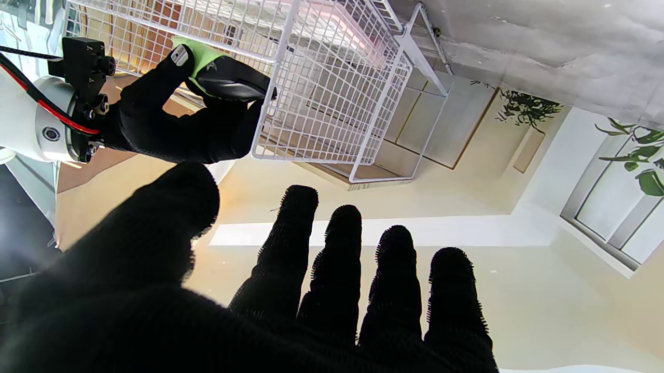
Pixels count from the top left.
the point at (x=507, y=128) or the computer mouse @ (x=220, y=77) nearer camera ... computer mouse @ (x=220, y=77)
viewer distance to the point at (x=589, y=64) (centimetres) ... 24.2
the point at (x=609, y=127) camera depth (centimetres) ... 41.0
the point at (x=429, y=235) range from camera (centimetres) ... 49.3
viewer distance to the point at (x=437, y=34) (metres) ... 0.304
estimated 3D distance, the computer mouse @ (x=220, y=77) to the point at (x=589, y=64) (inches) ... 12.6
